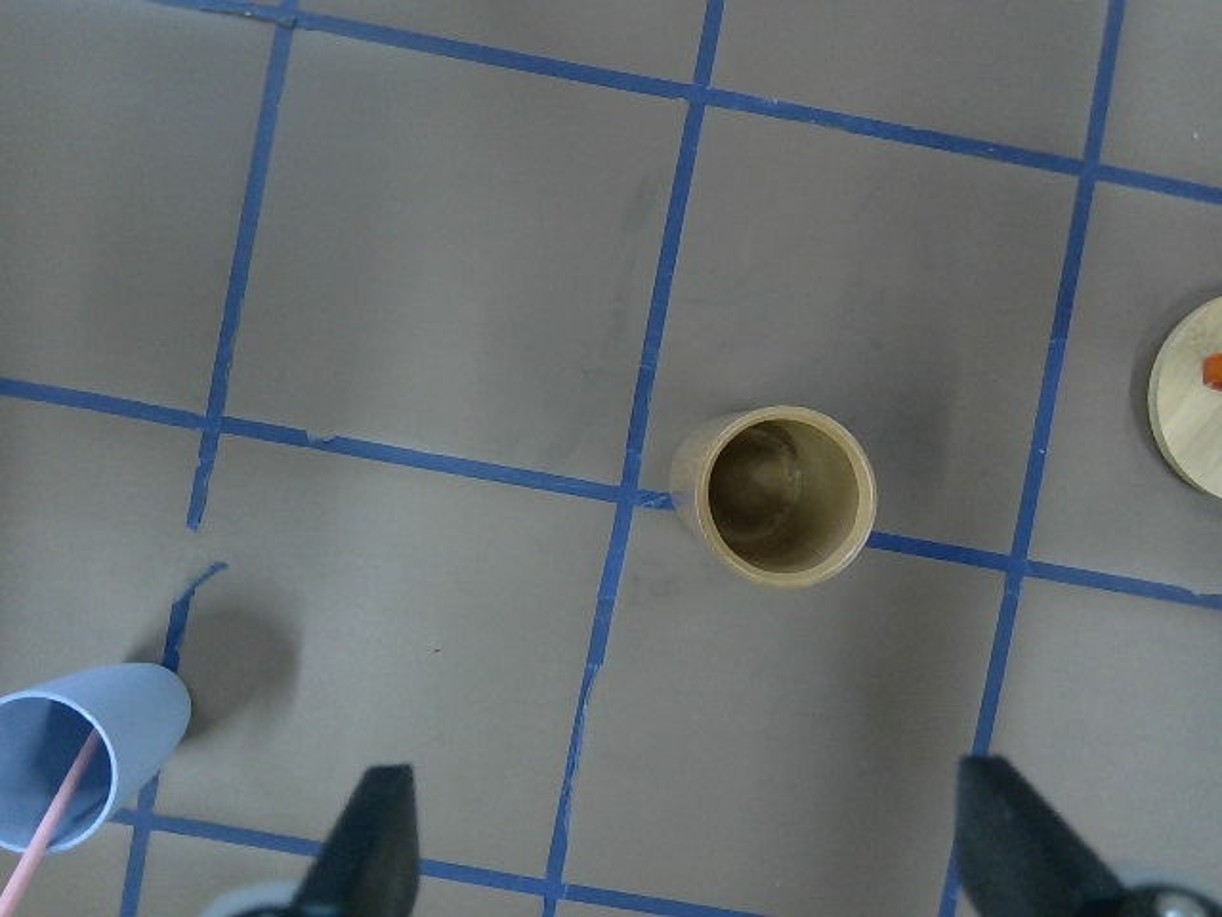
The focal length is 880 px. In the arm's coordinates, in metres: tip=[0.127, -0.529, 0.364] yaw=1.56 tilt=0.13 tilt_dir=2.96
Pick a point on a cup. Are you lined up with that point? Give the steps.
Cup: pixel (146, 715)
Spot straight below the gripper: (626, 575)
Error right in the image ≈ -0.252 m
Error up in the image ≈ -0.061 m
Image right, in the arm's axes = (cos(yaw), sin(yaw)) = (cos(1.56), sin(1.56)) = (0.011, 1.000)
Image up, in the arm's axes = (-sin(yaw), cos(yaw)) = (-1.000, 0.011)
Move = error right × image right + error up × image up = -0.252 × (0.011, 1.000) + (-0.061) × (-1.000, 0.011) = (0.058, -0.253) m
Target = tip + move = (0.127, -0.529) + (0.058, -0.253) = (0.185, -0.782) m
Length of the move = √(0.058² + (-0.253)²) = 0.260 m
Lined up (within 0.02 m)? 0.260 ≥ 0.02, so no
